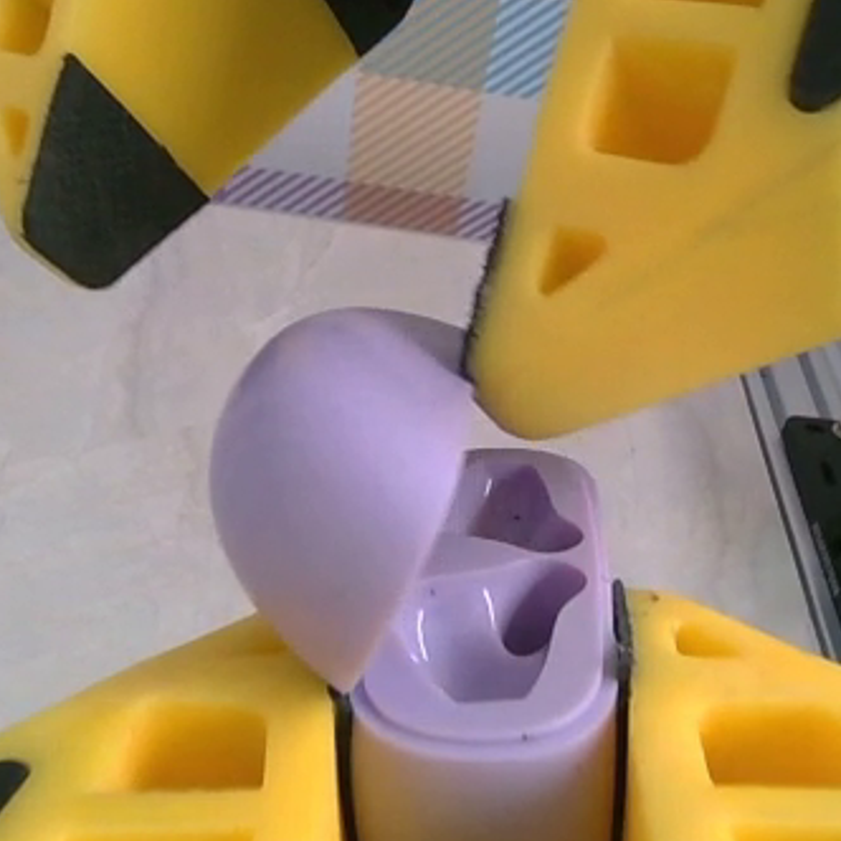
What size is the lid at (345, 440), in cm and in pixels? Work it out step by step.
Actual size ≈ 2.5 cm
Endpoints: (267, 616), (401, 315)
Apparent size = sqrt((401 - 267)^2 + (616 - 315)^2) = 329 px
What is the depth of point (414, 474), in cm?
6.7
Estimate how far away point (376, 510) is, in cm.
6.6
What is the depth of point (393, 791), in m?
0.065
